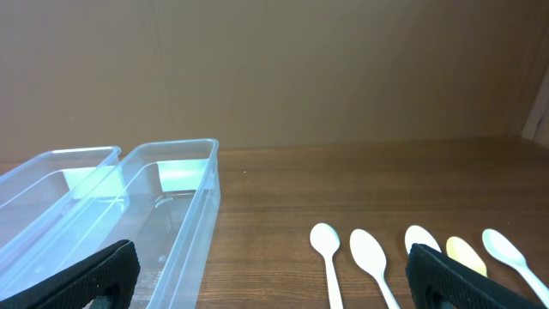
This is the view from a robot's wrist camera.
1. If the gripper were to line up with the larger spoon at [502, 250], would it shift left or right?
Easy: right.
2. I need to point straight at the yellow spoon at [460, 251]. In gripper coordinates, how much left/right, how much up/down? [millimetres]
To center the yellow spoon at [460, 251] on the tool axis, the gripper moves 213 millimetres to the right and 160 millimetres down.
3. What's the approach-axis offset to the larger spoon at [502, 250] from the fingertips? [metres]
About 0.169 metres, forward only.
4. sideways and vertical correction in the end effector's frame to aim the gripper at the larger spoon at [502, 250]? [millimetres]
It's 260 millimetres to the right and 158 millimetres down.
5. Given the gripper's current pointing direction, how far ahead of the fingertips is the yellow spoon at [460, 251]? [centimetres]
Something like 16.8 centimetres.
